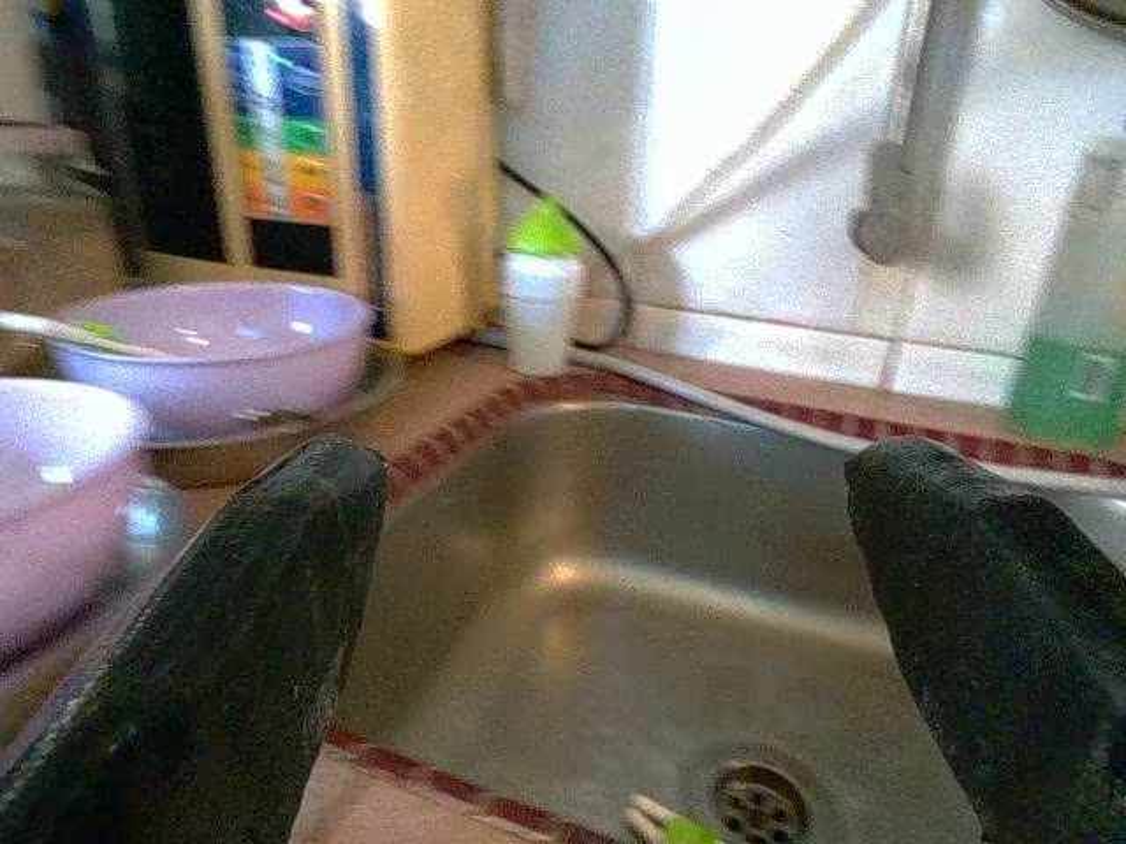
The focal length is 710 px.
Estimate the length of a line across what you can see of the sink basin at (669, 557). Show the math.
True span ~ 22.6 cm
Edge pixels: (657, 797), (677, 411)
Span in the image = sqrt((677 - 657)**2 + (797 - 411)**2) = 387 px
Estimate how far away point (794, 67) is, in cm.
45.5
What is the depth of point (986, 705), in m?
0.07
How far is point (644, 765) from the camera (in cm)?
38.0
